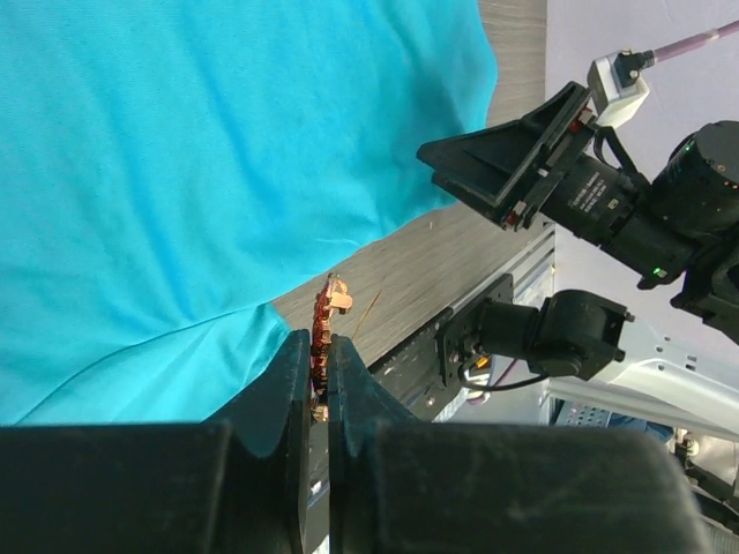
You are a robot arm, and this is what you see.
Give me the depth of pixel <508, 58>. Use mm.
609
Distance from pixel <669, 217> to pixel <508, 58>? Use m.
0.330
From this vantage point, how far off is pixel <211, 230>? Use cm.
27.7
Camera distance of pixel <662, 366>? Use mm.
503
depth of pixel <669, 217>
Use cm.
36.6
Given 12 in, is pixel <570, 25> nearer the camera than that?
No
